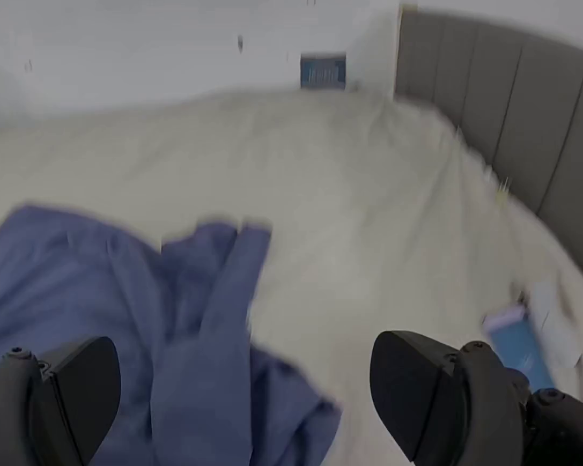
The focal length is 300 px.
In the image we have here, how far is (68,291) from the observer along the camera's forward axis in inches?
13.74

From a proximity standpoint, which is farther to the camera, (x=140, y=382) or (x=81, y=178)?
(x=81, y=178)

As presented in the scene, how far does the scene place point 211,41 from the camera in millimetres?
945

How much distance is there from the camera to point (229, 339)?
0.261 metres

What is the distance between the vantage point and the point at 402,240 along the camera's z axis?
1.384 feet

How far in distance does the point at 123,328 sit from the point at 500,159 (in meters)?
0.687

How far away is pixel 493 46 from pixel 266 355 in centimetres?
66.7

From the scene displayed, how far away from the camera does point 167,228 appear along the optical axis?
0.453m

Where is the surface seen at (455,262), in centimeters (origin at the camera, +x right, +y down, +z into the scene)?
(22.8, 4.5, 38.8)

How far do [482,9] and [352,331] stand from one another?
1385mm

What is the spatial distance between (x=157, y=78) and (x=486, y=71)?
1.106m

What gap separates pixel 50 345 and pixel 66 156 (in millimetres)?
603

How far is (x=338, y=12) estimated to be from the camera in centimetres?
91.3

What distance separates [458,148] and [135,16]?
3.781 ft

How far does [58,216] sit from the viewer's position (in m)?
0.458

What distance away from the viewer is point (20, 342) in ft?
0.908

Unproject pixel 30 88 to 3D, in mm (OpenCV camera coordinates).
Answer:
(-1180, -637, 920)

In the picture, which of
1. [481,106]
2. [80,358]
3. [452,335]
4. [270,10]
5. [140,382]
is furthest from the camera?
[270,10]

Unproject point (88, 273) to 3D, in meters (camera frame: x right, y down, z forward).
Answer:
(-0.294, 0.067, 0.378)

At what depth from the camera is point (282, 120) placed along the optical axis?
29.94 inches

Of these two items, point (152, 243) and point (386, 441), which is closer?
point (386, 441)

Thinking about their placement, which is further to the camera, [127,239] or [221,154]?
[221,154]

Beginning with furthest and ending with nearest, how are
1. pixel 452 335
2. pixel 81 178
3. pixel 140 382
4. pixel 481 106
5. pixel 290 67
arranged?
pixel 290 67, pixel 81 178, pixel 481 106, pixel 452 335, pixel 140 382
